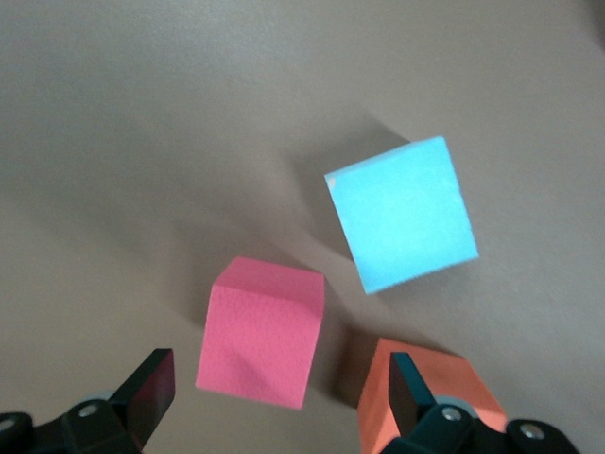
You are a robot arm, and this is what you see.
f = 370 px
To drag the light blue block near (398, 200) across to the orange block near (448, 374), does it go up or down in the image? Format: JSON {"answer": "down"}
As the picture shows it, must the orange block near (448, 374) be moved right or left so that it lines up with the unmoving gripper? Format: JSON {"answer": "left"}
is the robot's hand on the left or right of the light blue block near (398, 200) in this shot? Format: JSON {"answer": "left"}
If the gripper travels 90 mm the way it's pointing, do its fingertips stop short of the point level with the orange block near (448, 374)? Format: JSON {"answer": false}
